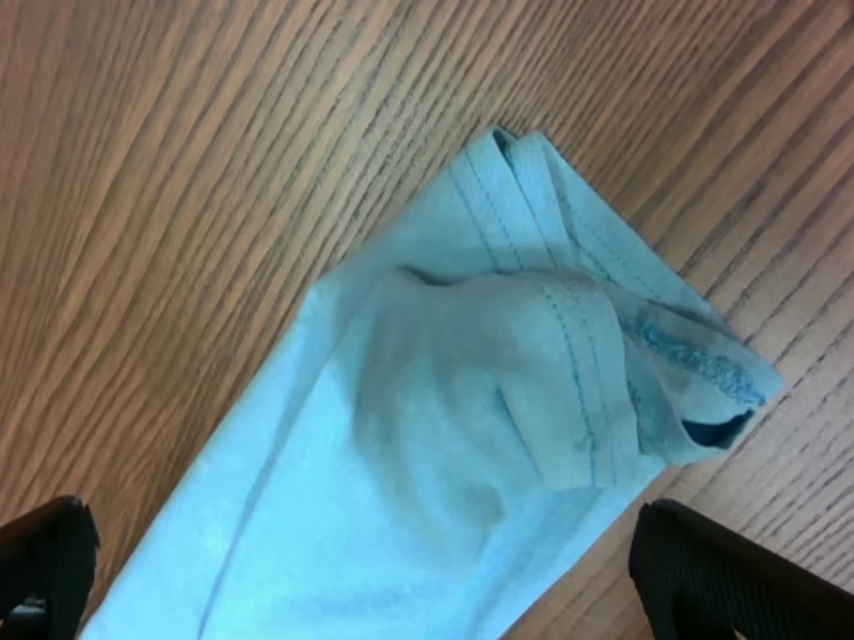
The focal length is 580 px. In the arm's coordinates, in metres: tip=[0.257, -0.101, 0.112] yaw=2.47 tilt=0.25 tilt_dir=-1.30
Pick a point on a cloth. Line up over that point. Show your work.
Cloth: at (504, 367)
Spot straight below the gripper: (418, 365)
Error right in the picture ≈ 0.025 m
Error up in the picture ≈ 0.003 m
Picture right, in the arm's axes = (cos(yaw), sin(yaw)) = (cos(2.47), sin(2.47)) = (-0.783, 0.622)
Picture up, in the arm's axes = (-sin(yaw), cos(yaw)) = (-0.622, -0.783)
Move = error right × picture right + error up × picture up = 0.025 × (-0.783, 0.622) + 0.003 × (-0.622, -0.783) = (-0.021, 0.013) m
New position = tip + move = (0.257, -0.101) + (-0.021, 0.013) = (0.236, -0.088) m
Length of the move = √((-0.021)² + 0.013²) = 0.025 m
Already lined up (within 0.02 m)? 0.025 ≥ 0.02, so no
